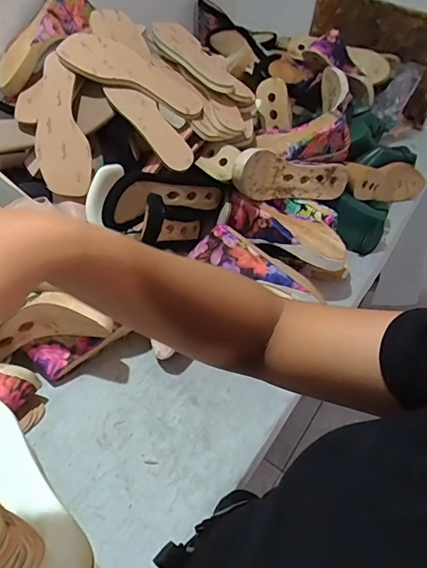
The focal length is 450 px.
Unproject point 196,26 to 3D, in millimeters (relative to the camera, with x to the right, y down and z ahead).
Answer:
(-46, -687, 1186)

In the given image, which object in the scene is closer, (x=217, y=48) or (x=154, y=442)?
(x=154, y=442)

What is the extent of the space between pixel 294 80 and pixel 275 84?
0.337 feet

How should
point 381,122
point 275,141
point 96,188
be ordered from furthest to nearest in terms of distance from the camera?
point 381,122
point 275,141
point 96,188

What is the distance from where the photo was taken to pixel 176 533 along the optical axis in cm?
51.7

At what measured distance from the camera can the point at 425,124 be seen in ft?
4.024

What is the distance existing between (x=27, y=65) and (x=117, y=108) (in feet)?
0.543

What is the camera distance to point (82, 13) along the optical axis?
80.1 cm

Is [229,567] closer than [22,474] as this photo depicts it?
Yes

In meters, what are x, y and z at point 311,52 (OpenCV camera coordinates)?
(0.219, -0.520, 1.001)

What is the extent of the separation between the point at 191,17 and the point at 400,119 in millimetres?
612

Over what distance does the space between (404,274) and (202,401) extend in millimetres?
1263

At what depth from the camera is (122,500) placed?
21.45 inches

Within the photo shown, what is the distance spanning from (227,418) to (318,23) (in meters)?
1.176

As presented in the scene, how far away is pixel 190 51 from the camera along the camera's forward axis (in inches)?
31.74

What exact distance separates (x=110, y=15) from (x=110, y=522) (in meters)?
0.790

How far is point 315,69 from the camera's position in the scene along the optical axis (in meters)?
1.028

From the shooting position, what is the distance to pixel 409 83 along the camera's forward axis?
110.1cm

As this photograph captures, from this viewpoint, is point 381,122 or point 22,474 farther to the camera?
point 381,122

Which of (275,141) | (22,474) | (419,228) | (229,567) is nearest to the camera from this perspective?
(229,567)

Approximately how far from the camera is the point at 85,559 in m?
0.365

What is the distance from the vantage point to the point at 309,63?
3.356 ft

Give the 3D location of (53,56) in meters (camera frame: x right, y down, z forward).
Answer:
(-0.264, -0.374, 0.734)
